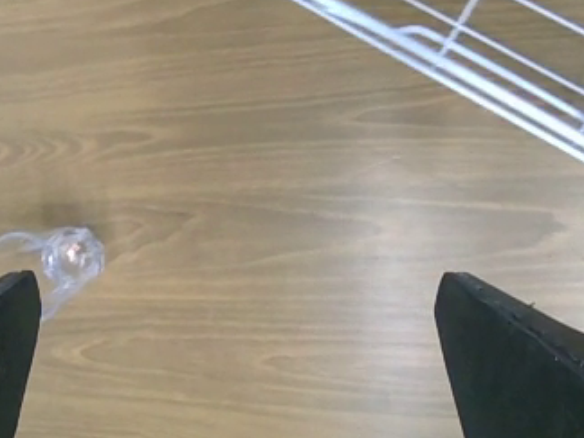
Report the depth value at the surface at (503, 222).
44.4 centimeters
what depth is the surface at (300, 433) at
50.2 centimeters
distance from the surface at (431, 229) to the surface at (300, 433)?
17.4 centimeters
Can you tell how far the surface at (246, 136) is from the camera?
47.7 centimeters
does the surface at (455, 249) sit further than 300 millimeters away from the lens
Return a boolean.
true
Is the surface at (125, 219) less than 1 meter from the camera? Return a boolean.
true
